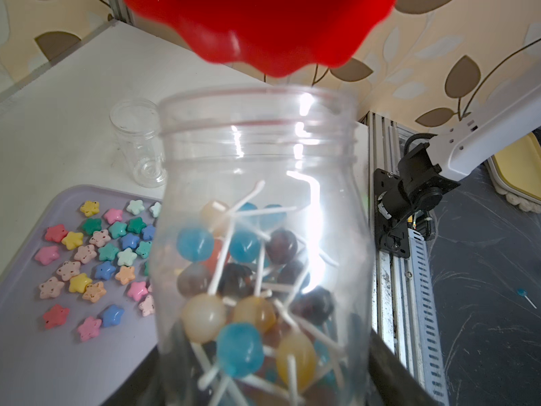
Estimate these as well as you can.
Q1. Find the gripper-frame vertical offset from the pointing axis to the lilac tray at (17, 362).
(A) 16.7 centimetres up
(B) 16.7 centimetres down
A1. (B)

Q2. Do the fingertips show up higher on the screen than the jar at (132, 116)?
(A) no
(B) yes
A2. (A)

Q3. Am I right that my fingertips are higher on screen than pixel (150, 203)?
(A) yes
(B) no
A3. (B)

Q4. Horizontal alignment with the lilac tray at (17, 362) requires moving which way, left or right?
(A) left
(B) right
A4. (A)

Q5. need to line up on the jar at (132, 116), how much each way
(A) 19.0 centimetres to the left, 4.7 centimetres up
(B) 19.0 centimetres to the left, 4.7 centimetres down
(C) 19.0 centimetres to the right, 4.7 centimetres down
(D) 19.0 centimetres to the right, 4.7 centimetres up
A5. (A)

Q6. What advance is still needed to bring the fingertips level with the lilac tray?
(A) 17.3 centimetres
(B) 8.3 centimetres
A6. (B)

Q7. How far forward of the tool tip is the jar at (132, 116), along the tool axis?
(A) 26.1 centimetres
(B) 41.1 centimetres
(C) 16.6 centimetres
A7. (A)

